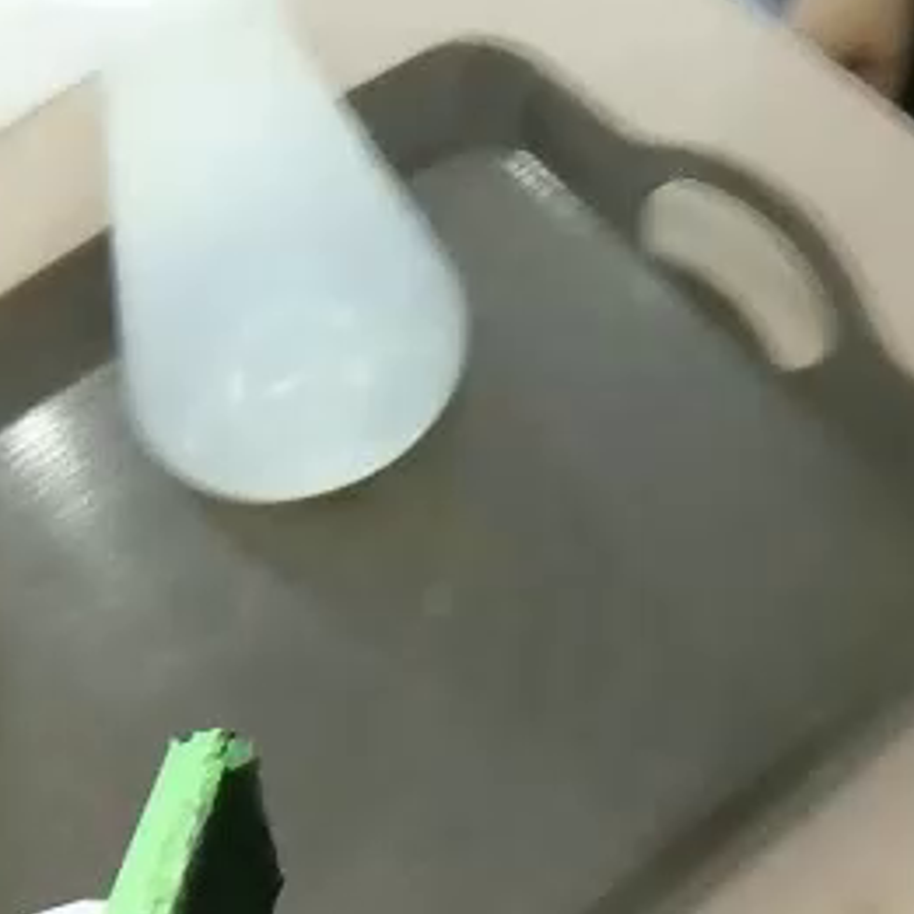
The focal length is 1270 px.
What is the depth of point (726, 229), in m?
0.419
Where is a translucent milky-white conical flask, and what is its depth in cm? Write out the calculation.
Pixel: (292, 306)
Opposite edges: (113, 254), (367, 136)
Apparent span = √((367 − 113)² + (254 − 136)²) = 280 px
Actual span ≈ 7.4 cm
Depth = focal length × actual span ÷ apparent span = 1270 × 7.4 ÷ 280 = 33.6 cm
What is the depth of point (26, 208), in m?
0.451
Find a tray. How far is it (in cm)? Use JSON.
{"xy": [541, 667], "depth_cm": 34.4}
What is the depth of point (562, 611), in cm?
35.3
